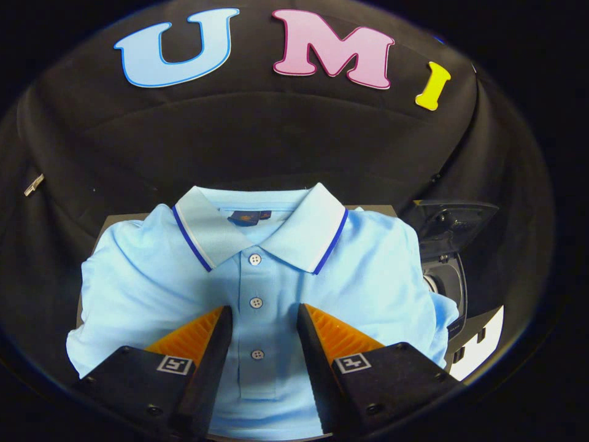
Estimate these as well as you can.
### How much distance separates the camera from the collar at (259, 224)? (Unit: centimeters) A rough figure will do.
18

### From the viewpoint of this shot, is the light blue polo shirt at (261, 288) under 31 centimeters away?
yes

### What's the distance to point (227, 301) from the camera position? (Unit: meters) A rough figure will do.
0.13

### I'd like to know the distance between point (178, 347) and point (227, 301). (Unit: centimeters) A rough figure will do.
6

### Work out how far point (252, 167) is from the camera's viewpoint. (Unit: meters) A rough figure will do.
0.63

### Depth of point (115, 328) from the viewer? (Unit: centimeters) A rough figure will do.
9

